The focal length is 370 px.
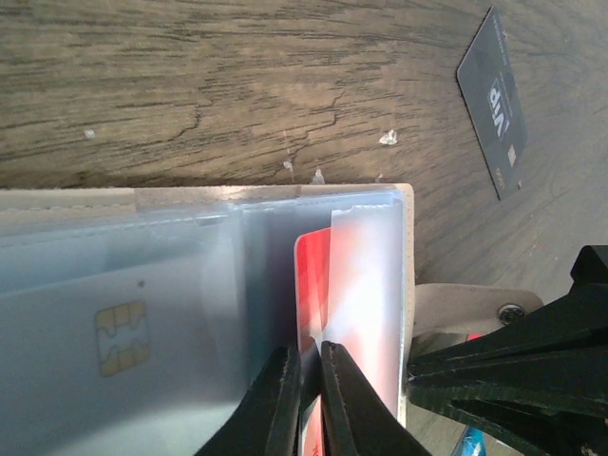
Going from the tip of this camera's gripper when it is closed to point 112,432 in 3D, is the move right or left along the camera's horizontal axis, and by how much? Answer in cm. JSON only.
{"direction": "left", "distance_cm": 3.6}

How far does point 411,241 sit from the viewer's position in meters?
0.146

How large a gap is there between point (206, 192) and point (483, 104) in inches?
6.09

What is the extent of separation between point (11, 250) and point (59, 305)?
0.036ft

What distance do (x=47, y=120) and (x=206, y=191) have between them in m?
0.032

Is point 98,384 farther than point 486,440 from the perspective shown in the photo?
No

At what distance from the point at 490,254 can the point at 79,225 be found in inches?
7.92

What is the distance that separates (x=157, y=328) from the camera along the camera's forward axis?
0.237ft

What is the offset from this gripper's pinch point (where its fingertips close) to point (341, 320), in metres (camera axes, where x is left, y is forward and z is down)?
(-0.009, 0.012, -0.009)

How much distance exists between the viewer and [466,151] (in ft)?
0.571

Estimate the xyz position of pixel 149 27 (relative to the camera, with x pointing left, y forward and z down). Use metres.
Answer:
(0.032, 0.073, -0.041)

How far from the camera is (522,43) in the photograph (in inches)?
8.29

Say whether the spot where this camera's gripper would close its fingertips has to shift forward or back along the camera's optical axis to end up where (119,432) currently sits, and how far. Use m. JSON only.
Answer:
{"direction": "back", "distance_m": 0.027}

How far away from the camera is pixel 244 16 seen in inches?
3.45

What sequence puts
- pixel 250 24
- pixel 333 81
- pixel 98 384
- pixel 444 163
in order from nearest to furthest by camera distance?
1. pixel 98 384
2. pixel 250 24
3. pixel 333 81
4. pixel 444 163

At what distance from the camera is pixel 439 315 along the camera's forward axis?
0.148 meters

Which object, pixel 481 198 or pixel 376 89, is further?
pixel 481 198

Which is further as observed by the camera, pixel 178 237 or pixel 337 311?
pixel 337 311

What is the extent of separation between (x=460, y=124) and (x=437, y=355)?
3.97 inches

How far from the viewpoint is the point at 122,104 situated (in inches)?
2.81

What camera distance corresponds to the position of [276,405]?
63 mm

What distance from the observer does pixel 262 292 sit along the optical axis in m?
0.090

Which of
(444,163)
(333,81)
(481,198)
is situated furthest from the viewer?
(481,198)

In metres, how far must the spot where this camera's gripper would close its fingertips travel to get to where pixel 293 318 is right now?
0.013

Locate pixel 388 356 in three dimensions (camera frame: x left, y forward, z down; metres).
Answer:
(-0.029, 0.134, 0.045)

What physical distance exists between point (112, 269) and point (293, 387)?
0.040m

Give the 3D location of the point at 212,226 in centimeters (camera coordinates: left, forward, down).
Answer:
(2.1, 8.0, -0.1)
